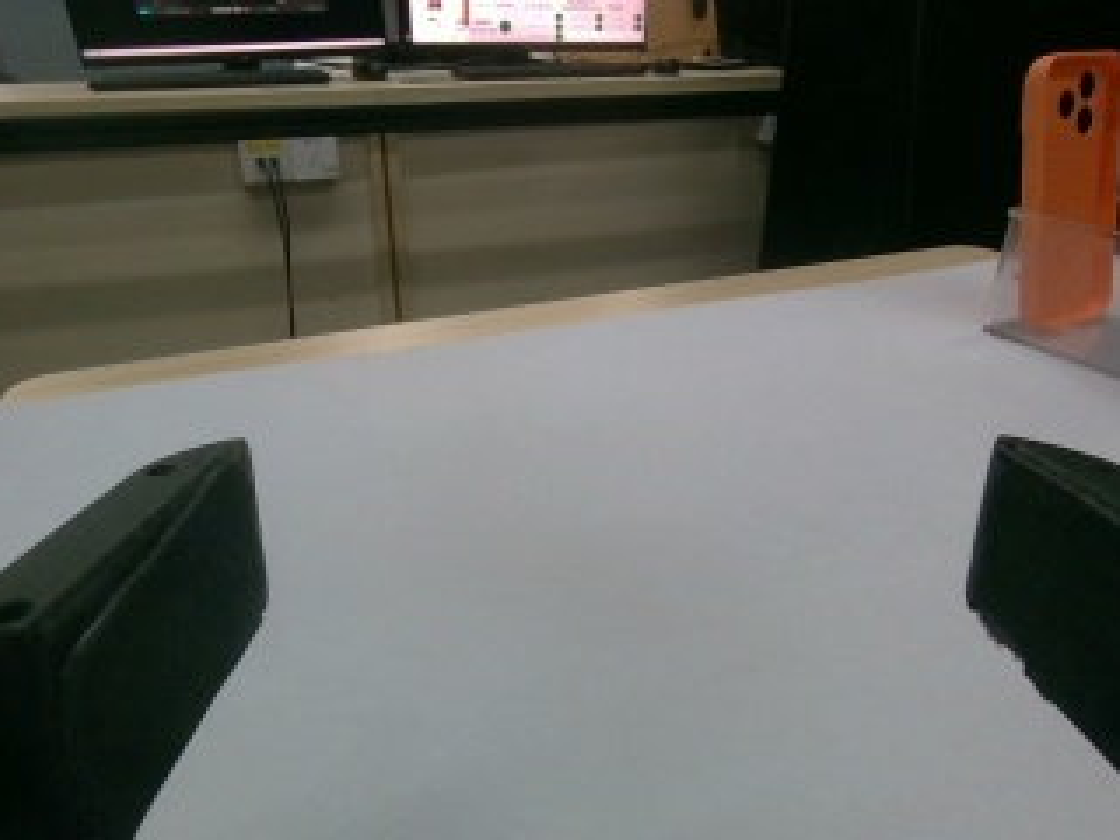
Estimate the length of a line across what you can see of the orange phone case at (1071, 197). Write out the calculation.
Real size ≈ 14.8 cm
Edge pixels: (1068, 324), (1075, 55)
Size in pixels = √((1075 − 1068)² + (324 − 55)²) = 269 px
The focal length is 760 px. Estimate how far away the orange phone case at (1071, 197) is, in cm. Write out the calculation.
Distance = focal length × real size ÷ size in pixels = 760 × 14.8 ÷ 269 = 41.8 cm
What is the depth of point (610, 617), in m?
0.241
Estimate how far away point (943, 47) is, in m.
1.175
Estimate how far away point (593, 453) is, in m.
0.331
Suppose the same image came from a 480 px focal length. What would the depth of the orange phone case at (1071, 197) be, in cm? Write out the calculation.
Distance = focal length × real size ÷ size in pixels = 480 × 14.8 ÷ 269 = 26.4 cm
